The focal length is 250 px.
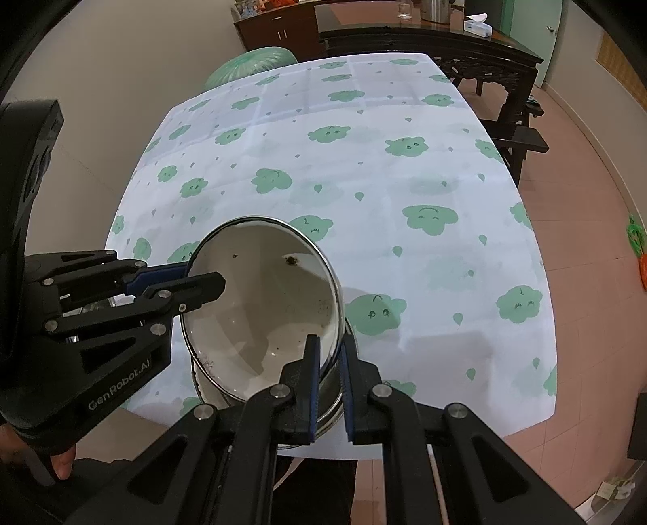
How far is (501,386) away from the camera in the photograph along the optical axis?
20.4 centimetres

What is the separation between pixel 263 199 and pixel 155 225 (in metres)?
0.226

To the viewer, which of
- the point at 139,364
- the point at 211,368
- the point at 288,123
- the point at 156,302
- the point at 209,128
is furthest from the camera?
the point at 209,128

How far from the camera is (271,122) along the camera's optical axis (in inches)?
15.51

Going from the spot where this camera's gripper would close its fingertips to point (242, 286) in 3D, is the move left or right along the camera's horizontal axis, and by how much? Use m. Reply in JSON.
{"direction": "left", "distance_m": 0.058}

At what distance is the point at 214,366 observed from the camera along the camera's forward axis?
0.150 m

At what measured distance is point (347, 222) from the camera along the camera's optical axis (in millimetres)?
299

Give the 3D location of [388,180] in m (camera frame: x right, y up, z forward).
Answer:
(0.084, 0.130, 0.306)

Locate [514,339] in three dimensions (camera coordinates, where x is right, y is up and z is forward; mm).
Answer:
(214, -69, 216)

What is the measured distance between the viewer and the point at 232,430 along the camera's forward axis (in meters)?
0.061

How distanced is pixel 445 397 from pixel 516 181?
1170 millimetres

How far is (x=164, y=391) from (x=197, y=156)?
1.394 ft

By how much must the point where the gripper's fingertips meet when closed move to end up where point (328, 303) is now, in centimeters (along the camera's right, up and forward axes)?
(0.1, 2.0, 2.9)

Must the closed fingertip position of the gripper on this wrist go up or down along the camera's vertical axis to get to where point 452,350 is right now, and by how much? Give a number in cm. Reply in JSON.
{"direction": "down", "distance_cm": 3.9}

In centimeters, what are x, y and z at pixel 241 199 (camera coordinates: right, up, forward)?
(-12.6, 11.7, 34.3)

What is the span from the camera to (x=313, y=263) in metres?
0.158

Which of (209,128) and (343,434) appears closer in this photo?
(343,434)

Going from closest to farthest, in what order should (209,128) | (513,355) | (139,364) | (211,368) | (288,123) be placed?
1. (139,364)
2. (211,368)
3. (513,355)
4. (288,123)
5. (209,128)

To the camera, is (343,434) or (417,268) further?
(417,268)

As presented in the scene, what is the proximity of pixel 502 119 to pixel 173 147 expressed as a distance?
1434 mm

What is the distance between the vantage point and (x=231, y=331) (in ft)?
0.539

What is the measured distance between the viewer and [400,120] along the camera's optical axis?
34.0 centimetres

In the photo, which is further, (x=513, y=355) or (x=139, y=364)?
(x=513, y=355)

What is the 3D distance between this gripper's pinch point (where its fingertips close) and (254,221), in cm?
8.1

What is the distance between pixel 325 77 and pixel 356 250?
44.8 centimetres

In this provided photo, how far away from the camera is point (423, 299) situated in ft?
0.831
